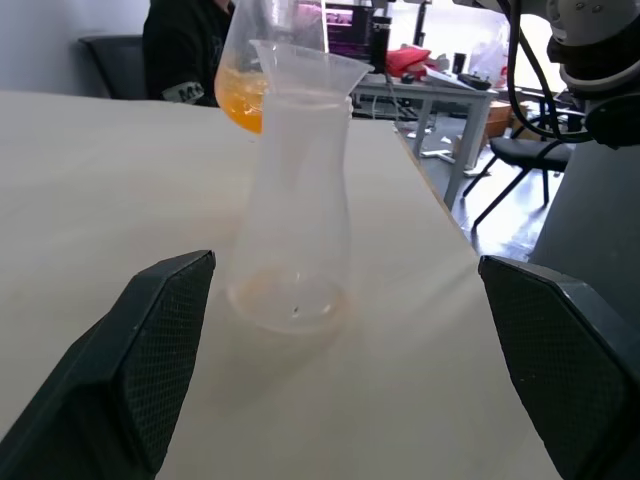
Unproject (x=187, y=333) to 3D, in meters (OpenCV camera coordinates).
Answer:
(-0.027, 0.019, 0.082)

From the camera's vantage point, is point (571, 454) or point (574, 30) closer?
point (571, 454)

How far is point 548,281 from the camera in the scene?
0.074m

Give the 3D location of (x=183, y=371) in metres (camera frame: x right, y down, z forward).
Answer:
(-0.027, 0.026, 0.079)

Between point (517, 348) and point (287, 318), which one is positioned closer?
point (517, 348)

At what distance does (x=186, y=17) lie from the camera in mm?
879

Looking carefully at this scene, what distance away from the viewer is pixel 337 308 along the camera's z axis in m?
0.249

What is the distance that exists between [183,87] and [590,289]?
960mm

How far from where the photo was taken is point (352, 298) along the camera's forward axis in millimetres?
260

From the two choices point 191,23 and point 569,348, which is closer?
point 569,348

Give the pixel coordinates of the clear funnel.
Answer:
(311,67)

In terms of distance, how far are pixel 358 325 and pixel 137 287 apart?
7.13 inches

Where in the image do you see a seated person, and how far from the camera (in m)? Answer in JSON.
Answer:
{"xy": [185, 44], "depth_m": 0.882}

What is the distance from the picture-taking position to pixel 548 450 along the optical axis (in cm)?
7.3

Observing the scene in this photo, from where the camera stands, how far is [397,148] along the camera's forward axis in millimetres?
576

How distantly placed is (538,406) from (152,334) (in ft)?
0.239

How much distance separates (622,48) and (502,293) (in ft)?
0.944

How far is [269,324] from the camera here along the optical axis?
0.754 feet

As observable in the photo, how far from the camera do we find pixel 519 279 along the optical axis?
0.274 ft
